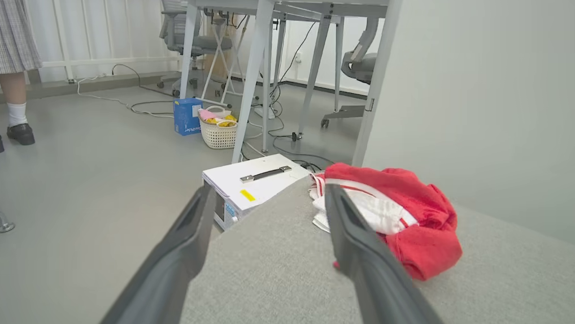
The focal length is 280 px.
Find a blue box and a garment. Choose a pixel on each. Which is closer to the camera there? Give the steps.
Blue box: at (187, 125), depth ≈ 164.0 cm
Garment: at (420, 236), depth ≈ 26.3 cm
Comparison: 26.3 < 164.0
Closer to the camera: garment
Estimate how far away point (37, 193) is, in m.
1.078
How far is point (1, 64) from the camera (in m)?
1.098
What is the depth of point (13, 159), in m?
1.316
